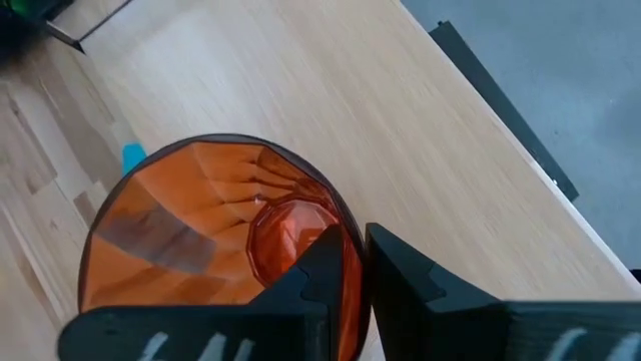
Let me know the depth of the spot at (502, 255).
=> In camera coordinates, the spot at (502, 255) has a depth of 7.3 inches.
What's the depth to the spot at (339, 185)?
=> Seen from the camera, the spot at (339, 185) lies at a depth of 8.0 inches.
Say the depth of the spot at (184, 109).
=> By my estimate, the spot at (184, 109) is 8.8 inches from the camera.
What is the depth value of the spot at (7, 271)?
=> The spot at (7, 271) lies at roughly 15.7 inches from the camera.
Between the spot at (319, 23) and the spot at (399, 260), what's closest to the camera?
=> Between the spot at (319, 23) and the spot at (399, 260), the lens is nearest to the spot at (399, 260).
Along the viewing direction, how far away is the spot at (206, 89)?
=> The camera sees the spot at (206, 89) at a depth of 8.8 inches.
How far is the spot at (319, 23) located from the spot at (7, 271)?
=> The distance from the spot at (319, 23) to the spot at (7, 271) is 19.0 inches.
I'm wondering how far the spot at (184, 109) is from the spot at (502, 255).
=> Straight-line distance, the spot at (502, 255) to the spot at (184, 109): 8.8 inches.
